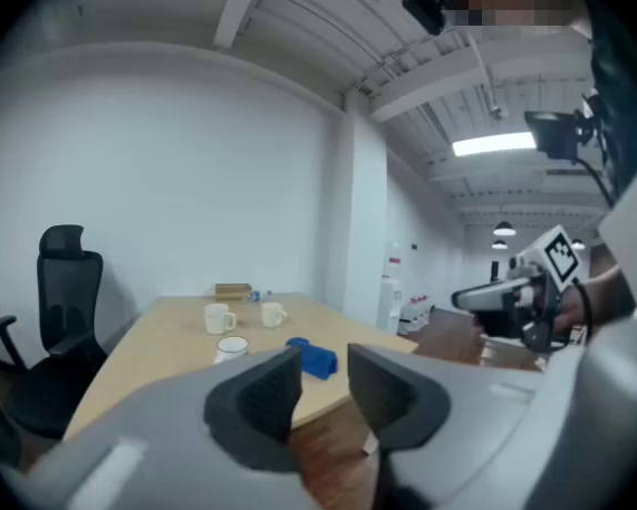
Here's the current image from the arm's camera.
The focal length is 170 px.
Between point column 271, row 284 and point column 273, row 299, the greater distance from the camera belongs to point column 271, row 284.
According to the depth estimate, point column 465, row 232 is 444.2 centimeters from the camera.
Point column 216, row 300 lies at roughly 89.1 centimeters from the camera.
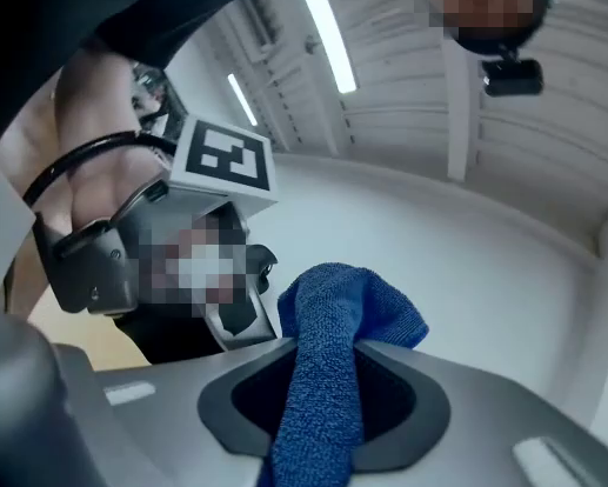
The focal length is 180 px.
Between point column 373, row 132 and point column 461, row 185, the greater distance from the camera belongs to point column 373, row 132.
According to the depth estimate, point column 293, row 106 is 258.2 centimeters from the camera.
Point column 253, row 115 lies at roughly 313.1 centimeters from the camera.
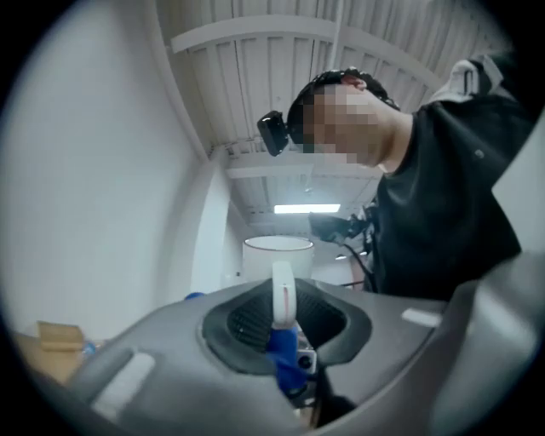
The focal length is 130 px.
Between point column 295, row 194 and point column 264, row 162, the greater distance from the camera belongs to point column 295, row 194.
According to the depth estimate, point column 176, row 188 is 103.5 centimeters from the camera.
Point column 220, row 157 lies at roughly 154.4 centimeters from the camera.
